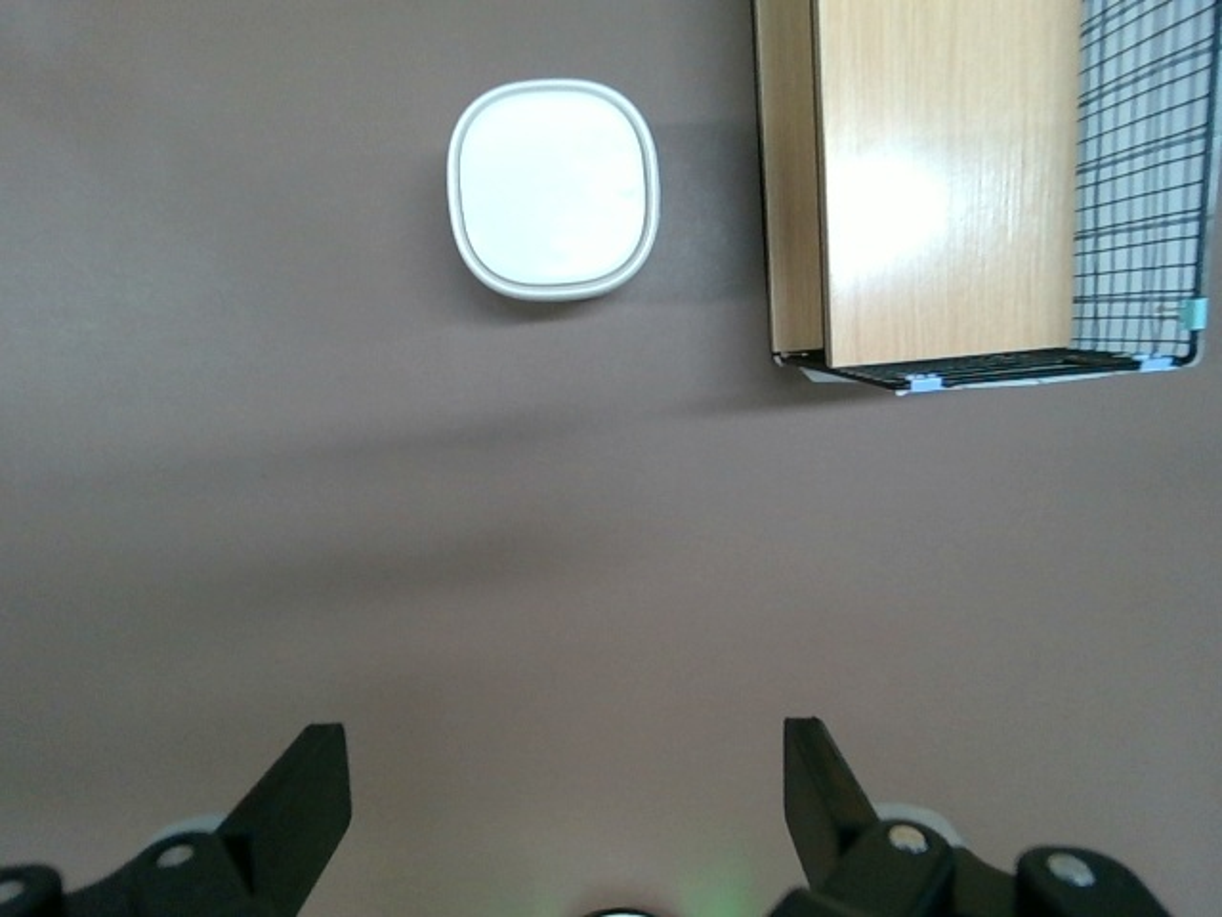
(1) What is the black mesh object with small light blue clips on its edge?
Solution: A wire basket or rack
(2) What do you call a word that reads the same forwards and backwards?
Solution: A word that reads the same in both directions is called a palindrome.
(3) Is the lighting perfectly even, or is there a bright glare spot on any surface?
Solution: There is a bright glare spot
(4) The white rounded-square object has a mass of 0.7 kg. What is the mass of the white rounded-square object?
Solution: 0.7 kg
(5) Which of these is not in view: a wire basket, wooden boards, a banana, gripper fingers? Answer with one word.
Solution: Banana
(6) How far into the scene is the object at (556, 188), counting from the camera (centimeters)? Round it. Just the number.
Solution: 45
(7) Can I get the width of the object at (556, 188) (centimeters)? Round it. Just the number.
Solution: 13
